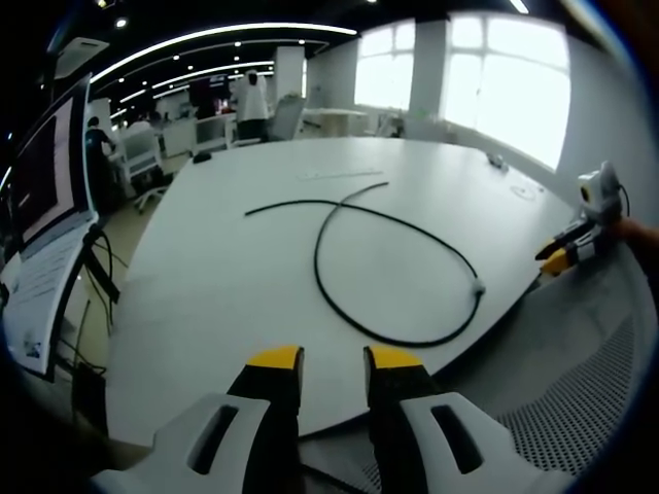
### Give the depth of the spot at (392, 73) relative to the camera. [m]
That's 2.418 meters.

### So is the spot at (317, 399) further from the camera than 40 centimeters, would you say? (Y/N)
N.

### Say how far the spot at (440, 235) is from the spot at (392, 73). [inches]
Straight line: 133.0 inches.

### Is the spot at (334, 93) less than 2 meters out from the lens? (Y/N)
N.

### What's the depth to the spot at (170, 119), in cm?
Around 366.2 centimeters.

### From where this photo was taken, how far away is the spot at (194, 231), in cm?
Depth: 39.9 centimeters.

